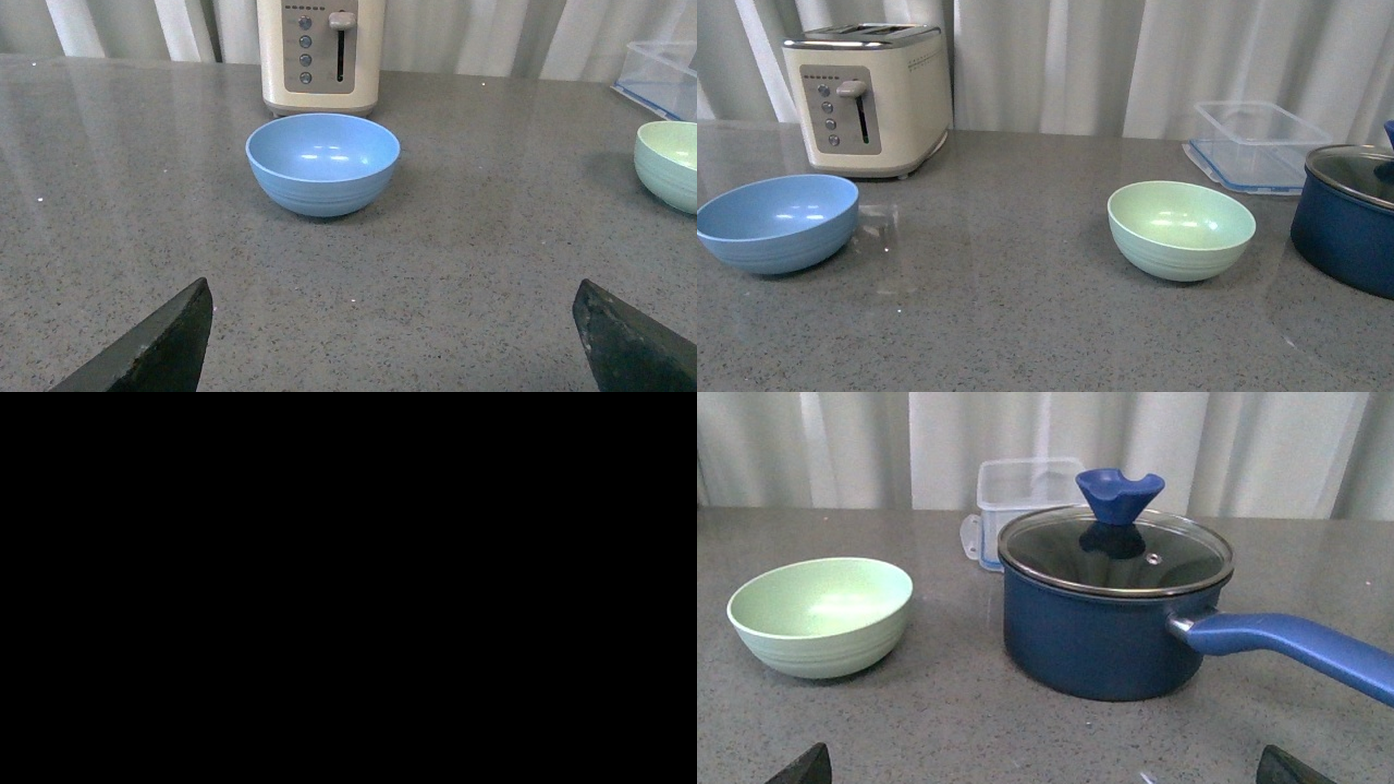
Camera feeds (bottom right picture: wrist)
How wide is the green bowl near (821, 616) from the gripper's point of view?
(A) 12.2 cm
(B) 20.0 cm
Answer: A
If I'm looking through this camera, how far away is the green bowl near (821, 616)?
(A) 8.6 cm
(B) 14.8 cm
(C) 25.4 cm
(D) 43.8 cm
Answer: D
